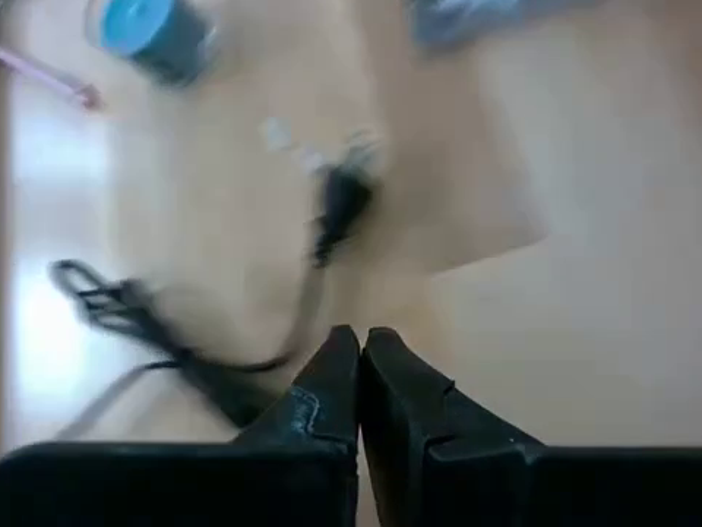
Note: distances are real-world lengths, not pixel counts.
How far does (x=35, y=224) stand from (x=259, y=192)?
165mm

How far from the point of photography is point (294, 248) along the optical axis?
208mm

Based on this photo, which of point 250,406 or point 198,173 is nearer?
point 250,406

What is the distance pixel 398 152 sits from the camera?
0.199 metres

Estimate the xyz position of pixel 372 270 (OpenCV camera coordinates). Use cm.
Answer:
(0.8, 0.3, 19.3)

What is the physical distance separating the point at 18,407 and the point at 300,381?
0.855 ft

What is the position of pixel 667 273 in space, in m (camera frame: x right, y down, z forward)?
(0.100, 0.003, 0.157)

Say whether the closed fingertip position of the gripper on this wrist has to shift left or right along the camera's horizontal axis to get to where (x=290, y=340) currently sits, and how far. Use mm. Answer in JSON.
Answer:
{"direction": "left", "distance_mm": 28}

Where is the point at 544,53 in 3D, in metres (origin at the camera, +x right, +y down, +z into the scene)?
(0.073, -0.080, 0.185)

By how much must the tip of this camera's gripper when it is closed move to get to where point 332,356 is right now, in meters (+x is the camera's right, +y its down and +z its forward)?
(-0.006, -0.003, -0.023)

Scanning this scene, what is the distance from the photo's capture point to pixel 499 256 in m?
0.176

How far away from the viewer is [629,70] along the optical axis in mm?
173

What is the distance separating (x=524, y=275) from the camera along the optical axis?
172 millimetres

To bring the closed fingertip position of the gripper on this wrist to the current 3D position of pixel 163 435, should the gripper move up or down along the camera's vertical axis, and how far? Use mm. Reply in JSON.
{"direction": "down", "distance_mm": 60}

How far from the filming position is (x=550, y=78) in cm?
18.3

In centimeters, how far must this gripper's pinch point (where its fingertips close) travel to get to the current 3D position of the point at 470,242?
8.7

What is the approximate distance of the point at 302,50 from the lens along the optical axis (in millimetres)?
229

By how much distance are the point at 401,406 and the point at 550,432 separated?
112 millimetres

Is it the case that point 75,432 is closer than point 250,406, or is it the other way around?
point 250,406

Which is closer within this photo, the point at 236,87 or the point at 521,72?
the point at 521,72

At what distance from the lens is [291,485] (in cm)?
3.4

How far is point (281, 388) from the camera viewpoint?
0.196 metres

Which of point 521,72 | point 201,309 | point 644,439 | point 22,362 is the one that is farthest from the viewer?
point 22,362

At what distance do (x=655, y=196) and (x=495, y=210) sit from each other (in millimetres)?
50

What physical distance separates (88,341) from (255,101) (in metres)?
0.154

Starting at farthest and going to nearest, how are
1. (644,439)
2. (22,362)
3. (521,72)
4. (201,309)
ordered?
(22,362) > (201,309) > (521,72) > (644,439)

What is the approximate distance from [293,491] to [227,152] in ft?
0.722
